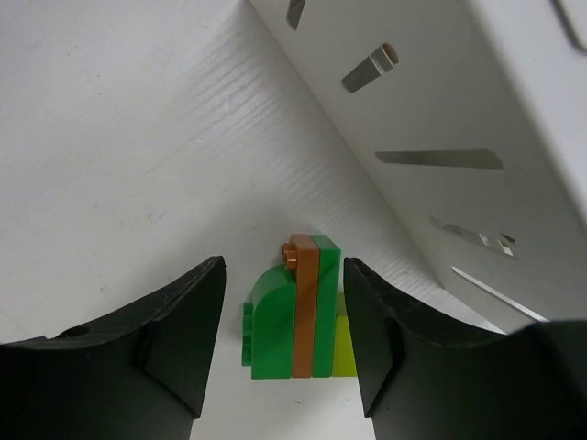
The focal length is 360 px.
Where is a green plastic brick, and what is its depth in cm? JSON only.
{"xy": [273, 291], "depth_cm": 16.1}
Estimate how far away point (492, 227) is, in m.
0.099
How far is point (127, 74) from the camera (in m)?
0.167
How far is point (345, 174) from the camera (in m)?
0.187
